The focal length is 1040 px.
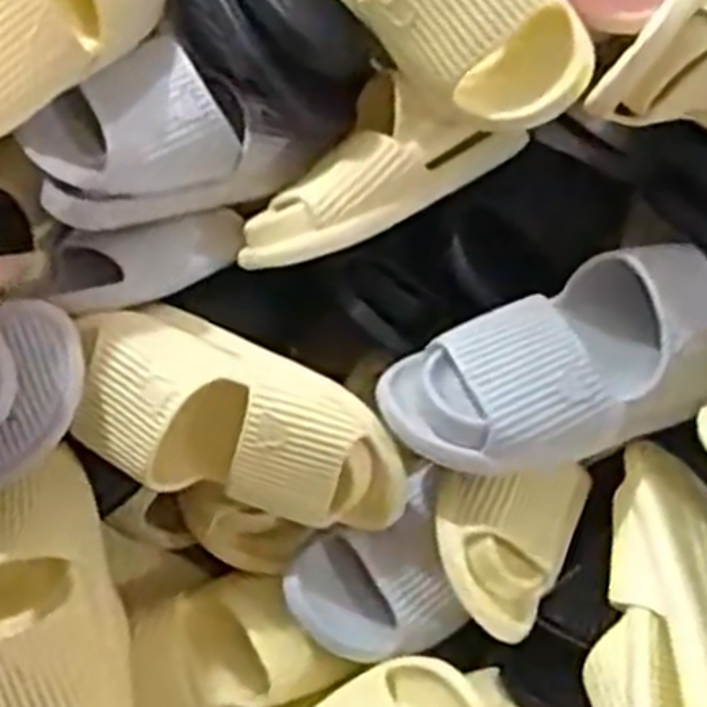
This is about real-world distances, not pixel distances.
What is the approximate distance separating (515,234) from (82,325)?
1.145 feet

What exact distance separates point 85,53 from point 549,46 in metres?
0.302

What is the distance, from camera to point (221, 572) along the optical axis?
831mm

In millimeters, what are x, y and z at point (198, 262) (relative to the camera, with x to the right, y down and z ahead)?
(-118, -70, 784)

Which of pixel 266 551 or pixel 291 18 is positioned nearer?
pixel 291 18

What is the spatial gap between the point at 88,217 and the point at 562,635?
1.470ft

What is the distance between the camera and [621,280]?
0.746 meters

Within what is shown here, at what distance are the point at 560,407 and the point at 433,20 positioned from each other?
0.269 metres

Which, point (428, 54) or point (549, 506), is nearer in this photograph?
point (428, 54)

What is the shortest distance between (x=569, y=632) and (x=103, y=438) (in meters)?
0.352

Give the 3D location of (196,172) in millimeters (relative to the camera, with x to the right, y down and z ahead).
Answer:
(-116, -134, 758)

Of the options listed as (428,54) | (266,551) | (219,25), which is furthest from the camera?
(266,551)

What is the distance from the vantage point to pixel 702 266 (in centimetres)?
74.8

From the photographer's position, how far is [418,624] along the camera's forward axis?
0.770 m

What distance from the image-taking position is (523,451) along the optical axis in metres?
0.689

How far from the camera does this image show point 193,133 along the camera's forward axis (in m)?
0.747

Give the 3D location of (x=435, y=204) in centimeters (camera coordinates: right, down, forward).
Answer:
(6.1, -11.1, 77.3)

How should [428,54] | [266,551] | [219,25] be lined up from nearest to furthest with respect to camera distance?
[428,54] < [219,25] < [266,551]

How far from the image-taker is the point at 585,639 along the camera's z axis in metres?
0.739

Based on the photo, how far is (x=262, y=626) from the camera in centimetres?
79.8

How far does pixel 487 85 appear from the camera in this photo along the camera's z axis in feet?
2.227

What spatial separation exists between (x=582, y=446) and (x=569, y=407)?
28 millimetres

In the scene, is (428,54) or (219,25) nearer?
(428,54)
